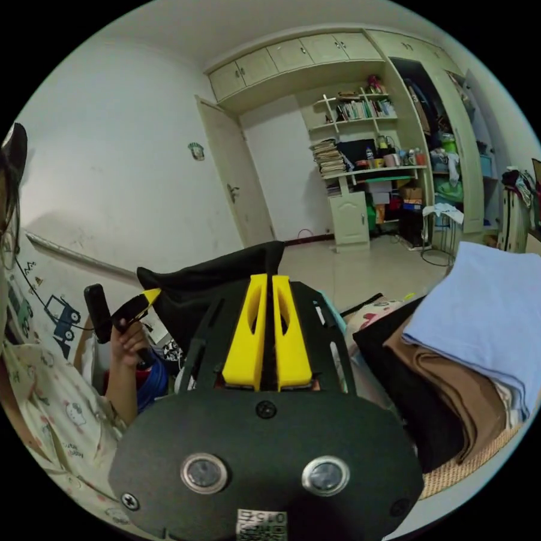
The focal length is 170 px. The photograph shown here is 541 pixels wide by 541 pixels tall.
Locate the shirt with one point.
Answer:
(215,275)

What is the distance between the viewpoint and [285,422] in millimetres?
39

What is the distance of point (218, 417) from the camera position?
3.9 centimetres

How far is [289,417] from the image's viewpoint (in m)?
0.040

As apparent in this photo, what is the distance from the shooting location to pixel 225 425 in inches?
1.46
